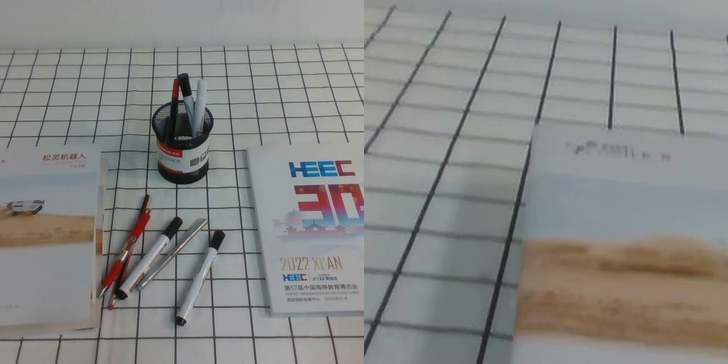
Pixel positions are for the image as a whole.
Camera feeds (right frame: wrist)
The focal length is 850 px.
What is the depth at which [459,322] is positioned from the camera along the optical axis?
1.241 feet

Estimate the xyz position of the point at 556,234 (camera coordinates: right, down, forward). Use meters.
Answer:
(0.004, 0.022, 0.357)

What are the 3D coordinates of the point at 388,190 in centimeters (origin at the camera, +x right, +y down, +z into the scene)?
(-8.9, 0.4, 48.5)

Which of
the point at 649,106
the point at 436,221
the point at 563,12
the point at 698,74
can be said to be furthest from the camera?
the point at 563,12

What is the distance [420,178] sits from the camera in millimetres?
499

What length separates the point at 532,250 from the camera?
1.130 ft

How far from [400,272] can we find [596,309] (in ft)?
0.441

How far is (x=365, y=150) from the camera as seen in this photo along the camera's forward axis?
1.739 ft

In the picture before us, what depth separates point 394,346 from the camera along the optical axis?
361 mm

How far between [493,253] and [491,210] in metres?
0.043

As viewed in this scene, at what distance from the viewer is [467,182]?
0.498 meters

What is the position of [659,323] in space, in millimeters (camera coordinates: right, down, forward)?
(41, 51, 306)

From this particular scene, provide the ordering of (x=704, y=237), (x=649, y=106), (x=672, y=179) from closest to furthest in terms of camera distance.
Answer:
(x=704, y=237), (x=672, y=179), (x=649, y=106)

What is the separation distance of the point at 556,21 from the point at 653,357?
518 mm

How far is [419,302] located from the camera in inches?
15.36

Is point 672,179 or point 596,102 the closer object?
point 672,179

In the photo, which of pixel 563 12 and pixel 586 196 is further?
pixel 563 12

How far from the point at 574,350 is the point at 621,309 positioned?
0.104 ft

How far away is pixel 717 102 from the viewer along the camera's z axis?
626 mm

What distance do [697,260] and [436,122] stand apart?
271 mm

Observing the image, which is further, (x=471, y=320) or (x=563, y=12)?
(x=563, y=12)

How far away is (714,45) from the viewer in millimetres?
737

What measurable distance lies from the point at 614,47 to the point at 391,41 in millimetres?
182
